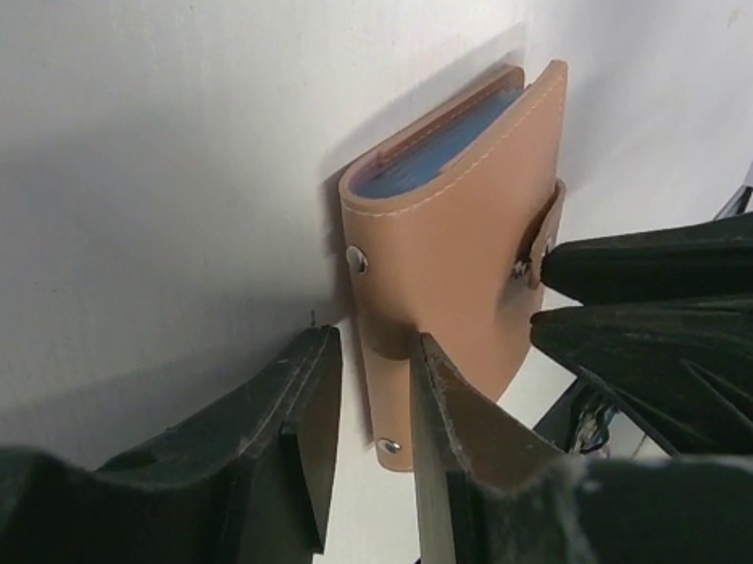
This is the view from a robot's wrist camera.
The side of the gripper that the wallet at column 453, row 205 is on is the right.
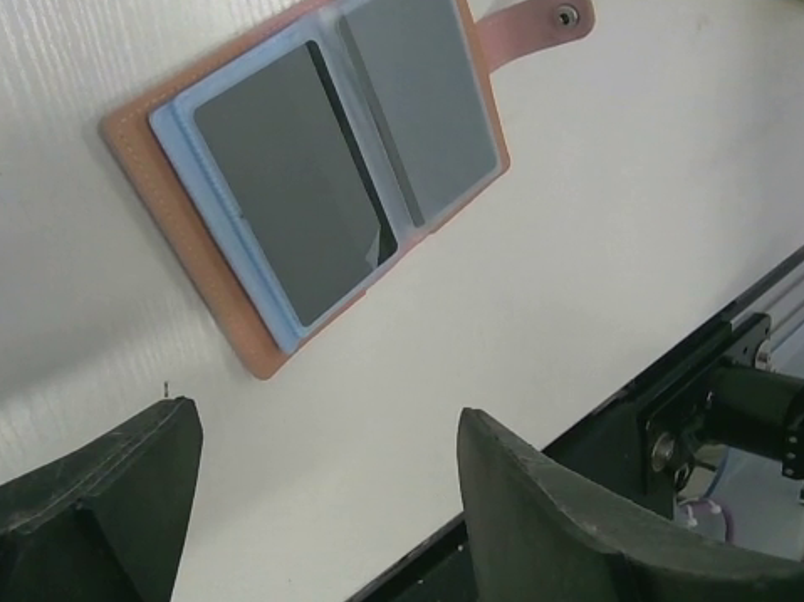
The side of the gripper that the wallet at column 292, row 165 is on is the left.
